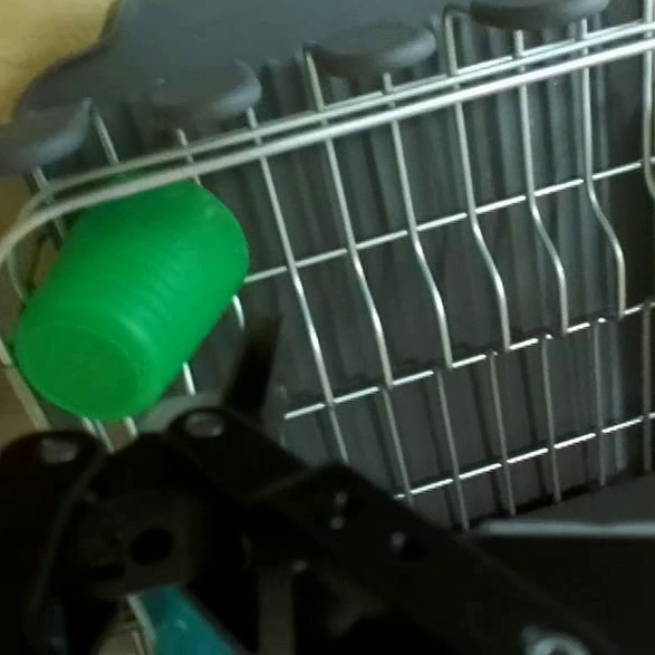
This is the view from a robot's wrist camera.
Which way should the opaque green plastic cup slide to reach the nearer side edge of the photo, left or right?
left

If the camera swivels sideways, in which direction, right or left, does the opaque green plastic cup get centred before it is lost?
left

